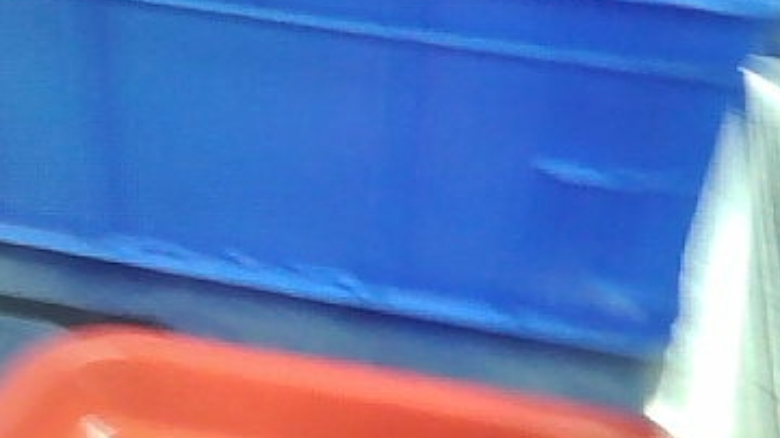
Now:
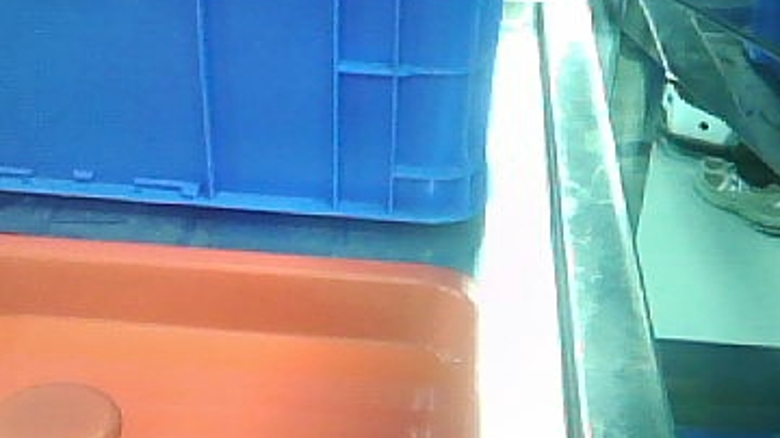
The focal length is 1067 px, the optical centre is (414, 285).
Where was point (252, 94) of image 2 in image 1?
[444, 191]
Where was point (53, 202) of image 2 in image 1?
[210, 289]
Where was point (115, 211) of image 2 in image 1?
[277, 304]
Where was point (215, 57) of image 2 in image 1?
[407, 148]
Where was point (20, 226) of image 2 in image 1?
[175, 313]
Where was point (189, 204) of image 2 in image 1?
[357, 307]
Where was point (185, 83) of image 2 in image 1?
[370, 173]
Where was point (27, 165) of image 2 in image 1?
[188, 245]
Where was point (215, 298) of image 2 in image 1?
[386, 432]
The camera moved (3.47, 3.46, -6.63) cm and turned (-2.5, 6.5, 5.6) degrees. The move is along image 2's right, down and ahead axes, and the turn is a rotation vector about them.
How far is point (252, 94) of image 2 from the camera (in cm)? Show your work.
In image 1: (444, 191)
Lens distortion: small
Corrected for the turn = (444, 191) rotated by (2.5, -6.5, -5.6) degrees = (311, 147)
Parallax in x = 311 - 252 = 59 px
Pixels from centre = 311 - 414 = -103 px
Depth = (focal length · move right - pixels from centre · move ahead) / parallax = (1067 · 3.47 - (-103) · (-6.63)) / 59 = (3702.49 - 682.89) / 59 = 3019.6 / 59 = 51.2 cm
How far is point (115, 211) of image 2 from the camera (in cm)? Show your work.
In image 1: (277, 304)
Lens distortion: small
Corrected for the turn = (277, 304) rotated by (2.5, -6.5, -5.6) degrees = (152, 277)
Parallax in y = 277 - 211 = 66 px
Pixels from centre = 277 - 285 = -8 px
Depth = (focal length · move down - pixels from centre · move ahead) / parallax = (1067 · 3.46 - (-8) · (-6.63)) / 66 = (3691.82 - 53.04) / 66 = 3638.78 / 66 = 55.1 cm
